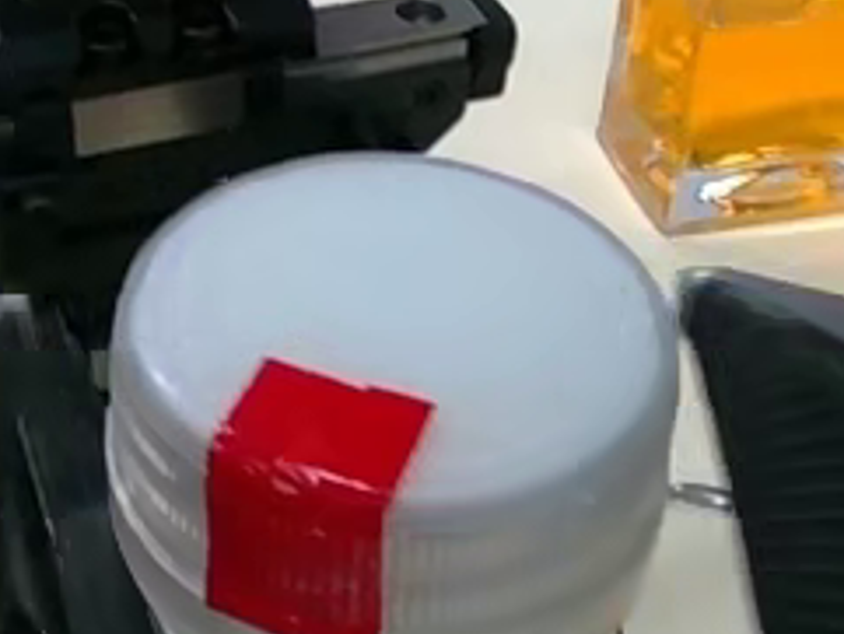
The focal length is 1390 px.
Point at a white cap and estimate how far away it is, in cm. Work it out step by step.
Position in the image: (390, 408)
Endpoints: (114, 405), (667, 468)
Apparent size = √((667 − 114)² + (468 − 405)²) = 557 px
Actual size ≈ 3.3 cm
Depth = focal length × actual size ÷ apparent size = 1390 × 3.3 ÷ 557 = 8.2 cm
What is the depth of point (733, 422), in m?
0.09
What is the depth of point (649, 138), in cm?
39.6
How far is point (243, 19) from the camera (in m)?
0.15
